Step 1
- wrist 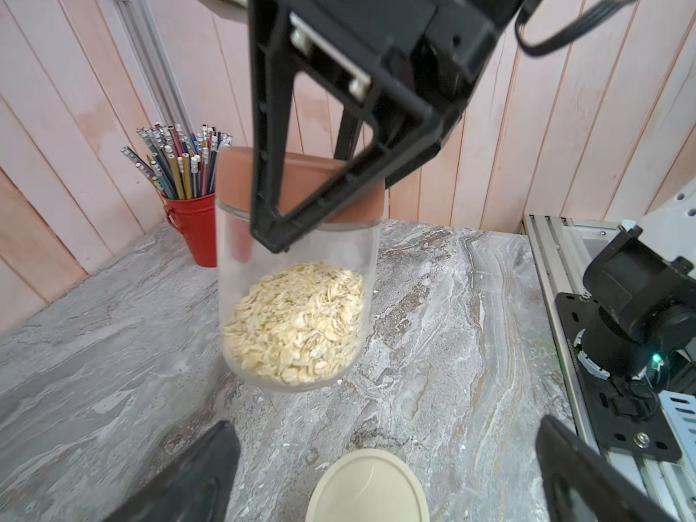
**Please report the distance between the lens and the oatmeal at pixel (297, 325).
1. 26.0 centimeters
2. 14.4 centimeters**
2.

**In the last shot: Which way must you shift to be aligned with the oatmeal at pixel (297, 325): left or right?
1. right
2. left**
2.

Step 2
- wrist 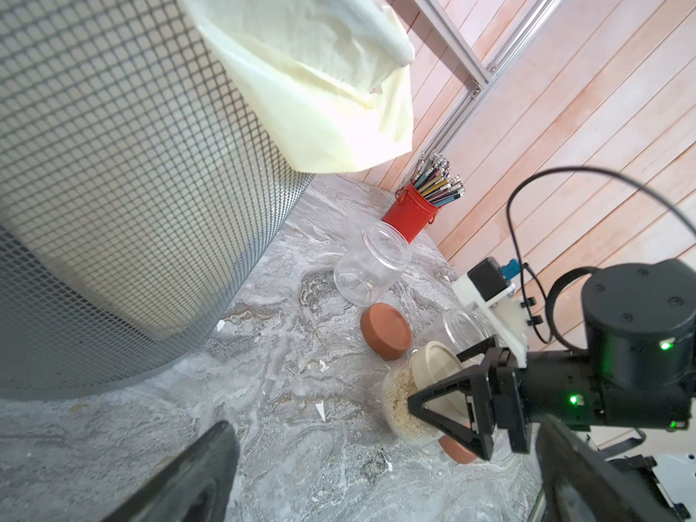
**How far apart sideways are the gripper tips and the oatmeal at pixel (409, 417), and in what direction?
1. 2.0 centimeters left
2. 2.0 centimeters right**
2.

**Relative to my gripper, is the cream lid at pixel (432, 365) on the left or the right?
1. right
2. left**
1.

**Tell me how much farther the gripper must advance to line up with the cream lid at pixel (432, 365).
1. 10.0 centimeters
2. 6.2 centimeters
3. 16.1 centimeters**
3.

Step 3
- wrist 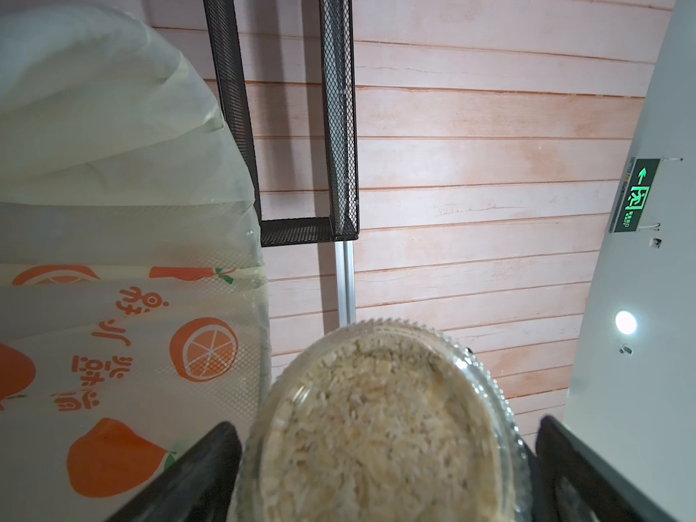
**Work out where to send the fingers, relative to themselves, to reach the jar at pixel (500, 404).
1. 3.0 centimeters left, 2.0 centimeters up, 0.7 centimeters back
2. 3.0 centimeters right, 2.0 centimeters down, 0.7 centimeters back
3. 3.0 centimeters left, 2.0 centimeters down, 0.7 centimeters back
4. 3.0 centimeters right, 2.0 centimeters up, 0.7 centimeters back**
4.

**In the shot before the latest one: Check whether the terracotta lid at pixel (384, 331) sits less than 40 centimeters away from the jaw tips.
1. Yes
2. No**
1.

